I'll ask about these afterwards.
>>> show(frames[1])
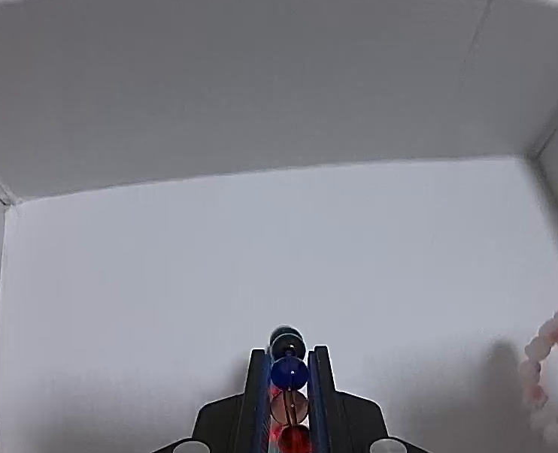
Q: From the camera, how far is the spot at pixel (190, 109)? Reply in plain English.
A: It's 7.7 inches away.
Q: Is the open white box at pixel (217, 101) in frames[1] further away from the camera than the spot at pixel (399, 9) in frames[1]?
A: Yep
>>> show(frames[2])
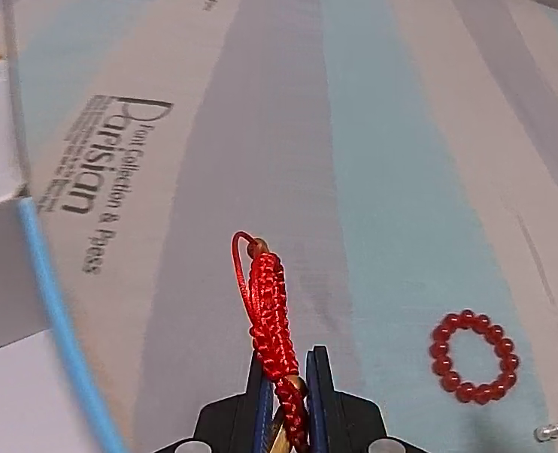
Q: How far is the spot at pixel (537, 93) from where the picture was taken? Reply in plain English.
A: Depth: 26.8 inches.
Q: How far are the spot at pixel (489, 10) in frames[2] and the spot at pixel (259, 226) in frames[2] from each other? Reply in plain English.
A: About 33.9 inches apart.
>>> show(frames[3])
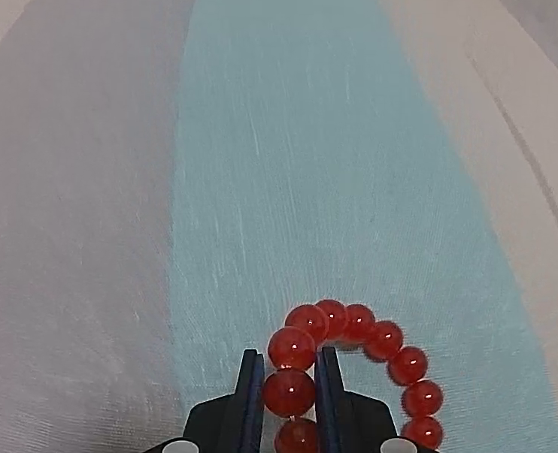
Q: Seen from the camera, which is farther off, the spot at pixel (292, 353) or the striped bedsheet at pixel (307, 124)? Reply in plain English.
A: The striped bedsheet at pixel (307, 124) is more distant.
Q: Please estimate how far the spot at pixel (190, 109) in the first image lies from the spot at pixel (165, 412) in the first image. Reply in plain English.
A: Best guess: 5.1 inches.
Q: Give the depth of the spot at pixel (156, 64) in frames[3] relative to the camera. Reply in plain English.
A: Close to 10.4 inches.
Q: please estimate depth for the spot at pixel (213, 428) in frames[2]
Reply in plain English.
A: About 3.4 inches.
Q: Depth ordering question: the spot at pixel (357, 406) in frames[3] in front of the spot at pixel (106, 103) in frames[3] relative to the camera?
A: Yep
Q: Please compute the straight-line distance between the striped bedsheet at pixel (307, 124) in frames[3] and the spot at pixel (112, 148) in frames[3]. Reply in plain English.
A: Just about 4.0 inches.
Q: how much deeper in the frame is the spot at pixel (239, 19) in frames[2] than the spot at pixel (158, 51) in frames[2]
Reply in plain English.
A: 3.9 inches.
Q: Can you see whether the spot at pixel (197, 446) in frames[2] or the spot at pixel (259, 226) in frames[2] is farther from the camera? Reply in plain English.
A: My answer is the spot at pixel (259, 226) in frames[2].
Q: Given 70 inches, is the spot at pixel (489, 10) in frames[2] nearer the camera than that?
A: Yep
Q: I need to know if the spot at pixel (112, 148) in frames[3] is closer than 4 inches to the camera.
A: Nope
